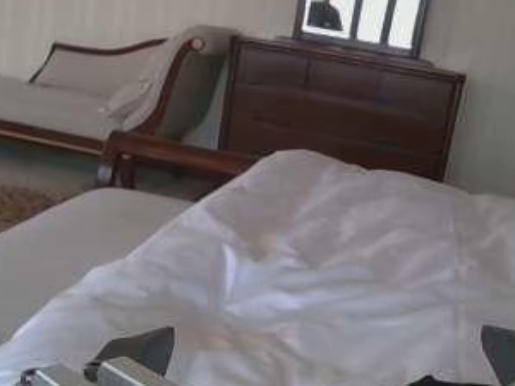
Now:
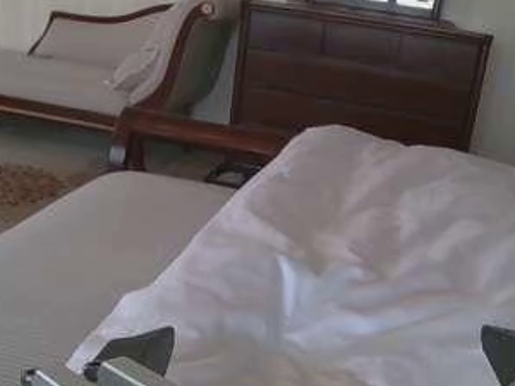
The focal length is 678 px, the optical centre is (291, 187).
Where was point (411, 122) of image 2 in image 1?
[388, 154]
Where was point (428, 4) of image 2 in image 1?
[408, 44]
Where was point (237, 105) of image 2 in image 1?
[226, 133]
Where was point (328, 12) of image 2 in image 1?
[312, 50]
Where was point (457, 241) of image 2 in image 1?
[388, 244]
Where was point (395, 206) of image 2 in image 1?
[341, 216]
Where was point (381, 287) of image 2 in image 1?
[309, 274]
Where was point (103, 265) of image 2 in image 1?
[83, 263]
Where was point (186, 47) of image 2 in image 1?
[177, 78]
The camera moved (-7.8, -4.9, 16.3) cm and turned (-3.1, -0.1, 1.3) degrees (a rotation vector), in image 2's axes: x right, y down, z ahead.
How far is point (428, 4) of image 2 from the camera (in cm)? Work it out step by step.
Same point in image 1: (408, 44)
Lens distortion: small
With the camera's turn undone = (408, 44) rotated by (3.1, 0.1, -1.3) degrees = (407, 2)
Shift in x = 407 − 428 = -21 px
Pixels from centre = 407 − 291 = 116 px
Depth = (focal length × move right − pixels from centre × move ahead) ÷ shift = (678 × (-7.8) − 116 × 16.3) ÷ (-21) = (-5288.4 − 1890.8) ÷ (-21) = -7179.2 ÷ (-21) = 341.9 cm
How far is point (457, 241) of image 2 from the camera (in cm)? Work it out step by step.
Same point in image 1: (388, 244)
Lens distortion: small
With the camera's turn undone = (388, 244) rotated by (3.1, 0.1, -1.3) degrees = (390, 205)
Shift in x = 390 − 457 = -67 px
Pixels from centre = 390 − 291 = 99 px
Depth = (focal length × move right − pixels from centre × move ahead) ÷ shift = (678 × (-7.8) − 99 × 16.3) ÷ (-67) = (-5288.4 − 1613.7) ÷ (-67) = -6902.1 ÷ (-67) = 103.0 cm
